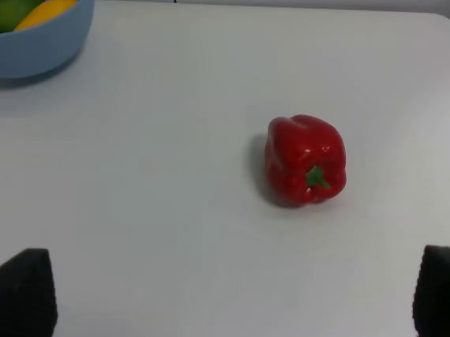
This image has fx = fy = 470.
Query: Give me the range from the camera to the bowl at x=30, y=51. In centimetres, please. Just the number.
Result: 50.1
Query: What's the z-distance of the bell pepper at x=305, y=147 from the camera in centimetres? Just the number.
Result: 42.2
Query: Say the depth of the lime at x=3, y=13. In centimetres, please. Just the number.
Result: 53.5
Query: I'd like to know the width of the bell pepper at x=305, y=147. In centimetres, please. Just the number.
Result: 7.4
